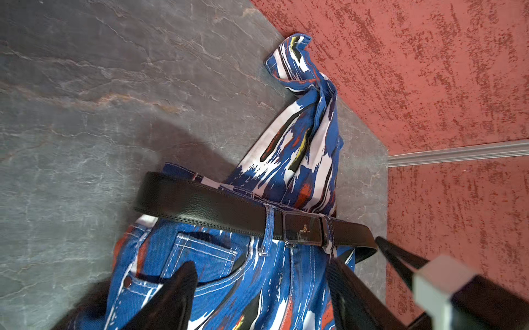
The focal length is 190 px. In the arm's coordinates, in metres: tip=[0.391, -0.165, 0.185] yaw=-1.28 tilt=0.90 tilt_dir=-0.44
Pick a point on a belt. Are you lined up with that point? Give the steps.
Belt: pixel (184, 201)
Going straight down, the gripper lands at: (188, 234)
Error right in the picture: about -0.008 m
Error up in the picture: about 0.030 m
Picture right, in the arm's axes = (cos(yaw), sin(yaw)) = (cos(-1.28), sin(-1.28)) = (0.287, -0.958)
Picture up, in the arm's axes = (-sin(yaw), cos(yaw)) = (0.958, 0.287)
Move = error right * picture right + error up * picture up = -0.008 * (0.287, -0.958) + 0.030 * (0.958, 0.287) = (0.026, 0.016) m
Target = tip + move = (0.391, -0.165) + (0.026, 0.016) = (0.417, -0.149) m
Distance to move = sqrt(0.026^2 + 0.016^2) = 0.031 m
Lined up (within 0.02 m)? 0.031 >= 0.02, so no
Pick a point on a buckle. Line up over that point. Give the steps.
Buckle: pixel (302, 225)
Going straight down, the gripper lands at: (188, 234)
Error right in the picture: about 0.164 m
Error up in the picture: about -0.007 m, ignoring height (the point only appears above the landing spot because of the viewpoint)
Picture right, in the arm's axes = (cos(yaw), sin(yaw)) = (cos(-1.28), sin(-1.28)) = (0.287, -0.958)
Picture up, in the arm's axes = (-sin(yaw), cos(yaw)) = (0.958, 0.287)
Move = error right * picture right + error up * picture up = 0.164 * (0.287, -0.958) + (-0.007) * (0.958, 0.287) = (0.040, -0.159) m
Target = tip + move = (0.391, -0.165) + (0.040, -0.159) = (0.431, -0.324) m
Distance to move = sqrt(0.040^2 + (-0.159)^2) = 0.164 m
Lined up before the move (within 0.02 m)? 0.164 >= 0.02, so no
